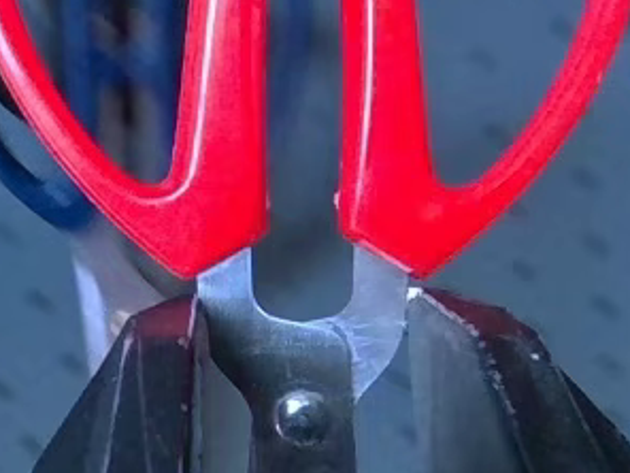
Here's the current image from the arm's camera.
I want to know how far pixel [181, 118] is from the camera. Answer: 97 millimetres
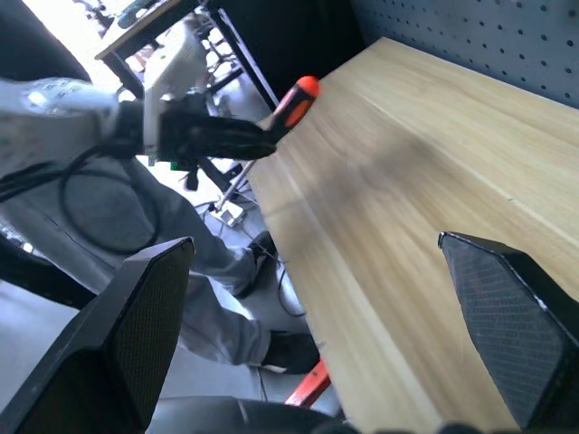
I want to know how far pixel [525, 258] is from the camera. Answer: 75 millimetres
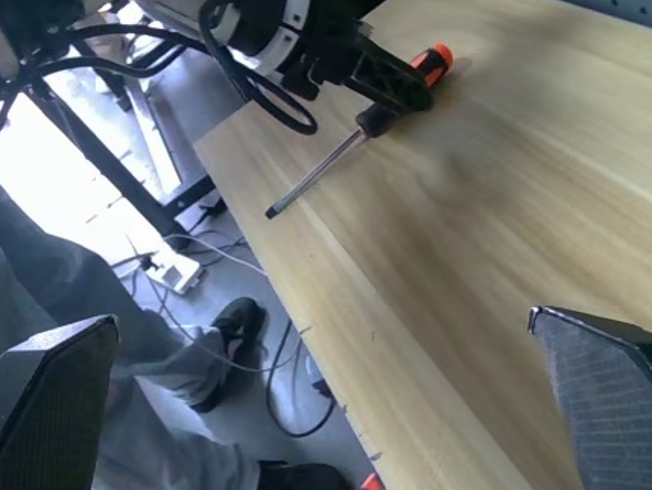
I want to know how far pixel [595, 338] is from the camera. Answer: 87 millimetres
